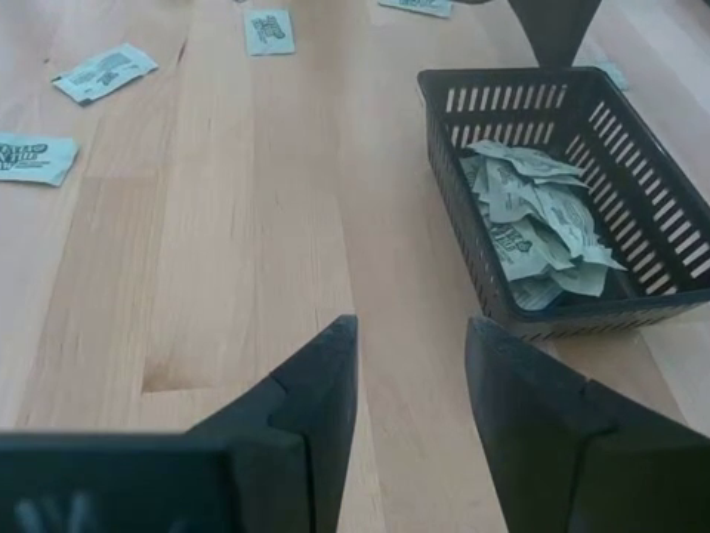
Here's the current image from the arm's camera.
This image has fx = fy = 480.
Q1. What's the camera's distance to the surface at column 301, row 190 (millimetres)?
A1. 276 millimetres.

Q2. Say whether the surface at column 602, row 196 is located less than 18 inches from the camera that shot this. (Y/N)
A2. Y.

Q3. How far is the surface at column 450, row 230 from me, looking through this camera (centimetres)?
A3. 26.5 centimetres.

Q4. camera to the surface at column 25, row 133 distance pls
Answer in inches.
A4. 11.3 inches.

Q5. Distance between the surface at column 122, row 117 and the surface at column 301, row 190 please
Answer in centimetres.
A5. 12.8 centimetres.

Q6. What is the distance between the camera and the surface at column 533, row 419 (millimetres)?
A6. 72 millimetres.

